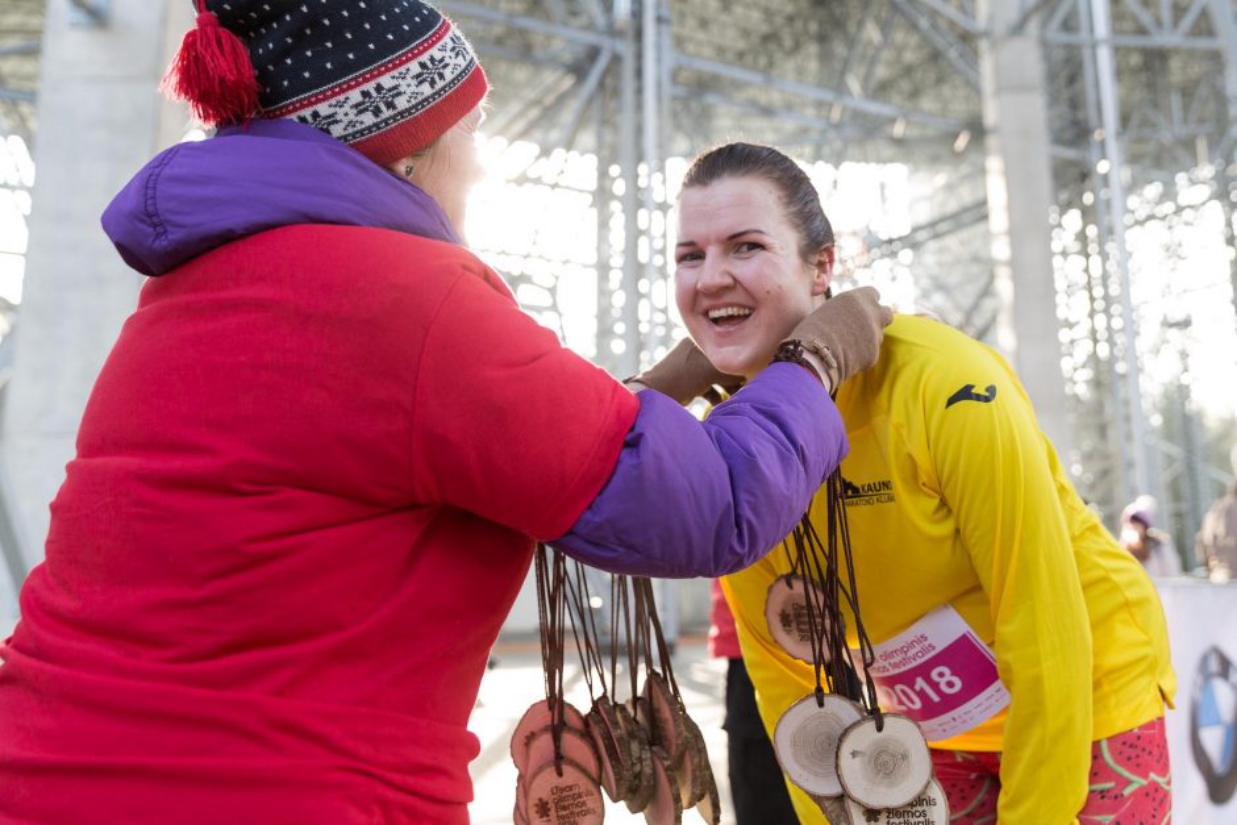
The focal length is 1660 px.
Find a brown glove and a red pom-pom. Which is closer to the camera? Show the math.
Brown glove: at (684, 374), depth ~ 198.0 cm
Red pom-pom: at (213, 74), depth ~ 137.0 cm
Depths: 137.0 < 198.0
Closer: red pom-pom
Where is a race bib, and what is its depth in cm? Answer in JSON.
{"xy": [938, 675], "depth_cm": 189.3}
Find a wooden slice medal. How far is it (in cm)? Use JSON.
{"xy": [638, 762], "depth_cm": 177.6}
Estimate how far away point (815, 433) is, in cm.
139.8
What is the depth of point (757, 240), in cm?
190.3
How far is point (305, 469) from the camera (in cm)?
128.0
